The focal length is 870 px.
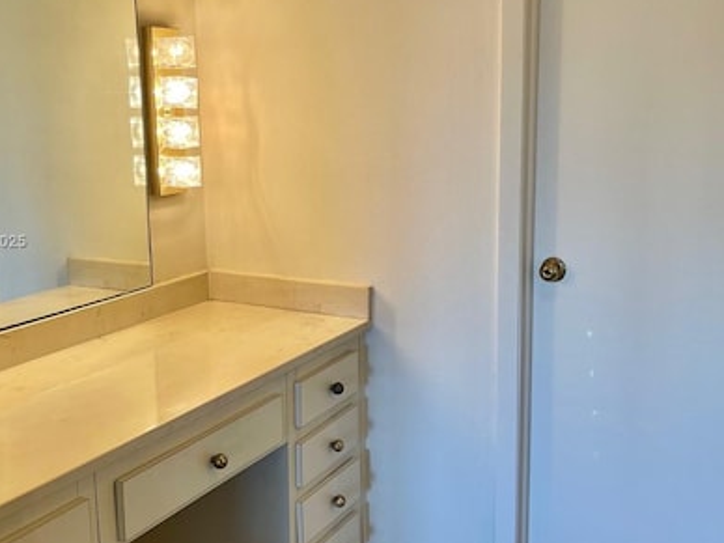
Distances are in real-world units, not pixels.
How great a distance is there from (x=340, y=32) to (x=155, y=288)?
882 mm

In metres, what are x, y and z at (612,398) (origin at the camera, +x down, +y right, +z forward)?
(0.33, 0.66, 2.26)

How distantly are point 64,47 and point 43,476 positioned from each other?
3.76 ft

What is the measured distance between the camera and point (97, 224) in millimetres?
2293

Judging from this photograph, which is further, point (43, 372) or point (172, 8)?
point (172, 8)

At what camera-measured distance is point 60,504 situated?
1.53 metres

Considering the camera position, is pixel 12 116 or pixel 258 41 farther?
pixel 258 41

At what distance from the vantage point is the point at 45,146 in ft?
7.00

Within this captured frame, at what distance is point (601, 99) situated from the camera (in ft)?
7.01

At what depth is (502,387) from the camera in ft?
7.57

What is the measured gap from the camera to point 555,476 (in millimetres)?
2386

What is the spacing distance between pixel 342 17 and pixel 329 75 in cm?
16

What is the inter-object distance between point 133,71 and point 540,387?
1.38 meters

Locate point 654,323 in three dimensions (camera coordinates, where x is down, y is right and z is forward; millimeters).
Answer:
(131, 736, 2175)

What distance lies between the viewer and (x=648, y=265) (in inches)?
84.8

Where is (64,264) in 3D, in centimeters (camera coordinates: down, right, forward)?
(-2, -75, 221)

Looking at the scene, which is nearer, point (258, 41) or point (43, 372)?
point (43, 372)

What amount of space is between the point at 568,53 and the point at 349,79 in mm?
590

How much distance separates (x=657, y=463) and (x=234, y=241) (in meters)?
1.35

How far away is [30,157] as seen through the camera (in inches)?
82.6

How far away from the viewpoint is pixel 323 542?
2.36 meters
